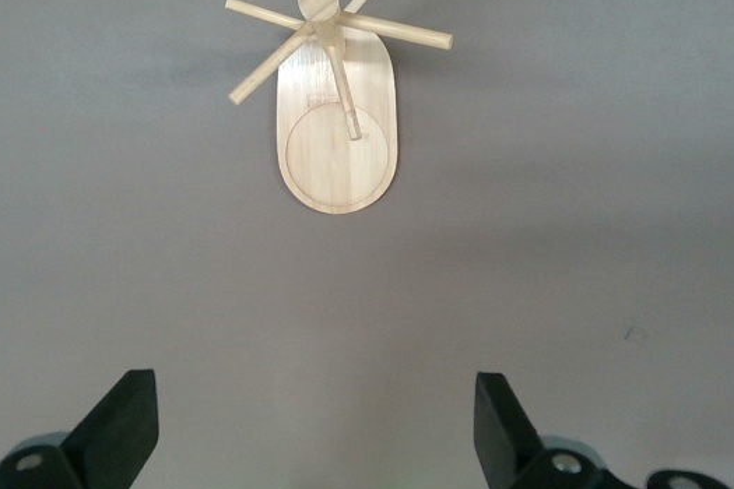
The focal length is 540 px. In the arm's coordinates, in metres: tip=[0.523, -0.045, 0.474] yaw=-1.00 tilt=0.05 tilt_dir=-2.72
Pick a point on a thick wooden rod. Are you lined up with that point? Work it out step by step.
Thick wooden rod: pixel (383, 27)
Where the gripper would land: (344, 198)
Offset right in the image ≈ 0.038 m
Offset up in the image ≈ 0.155 m
Image right, in the arm's axes = (cos(yaw), sin(yaw)) = (cos(-1.00), sin(-1.00)) = (0.540, -0.841)
Image up, in the arm's axes = (-sin(yaw), cos(yaw)) = (0.841, 0.540)
Move = offset right * image right + offset up * image up = 0.038 * (0.540, -0.841) + 0.155 * (0.841, 0.540) = (0.151, 0.052) m
Goal = tip + move = (0.523, -0.045) + (0.151, 0.052) = (0.674, 0.007) m
Length of the move = sqrt(0.151^2 + 0.052^2) = 0.160 m
Lined up (within 0.02 m)? 0.160 >= 0.02, so no
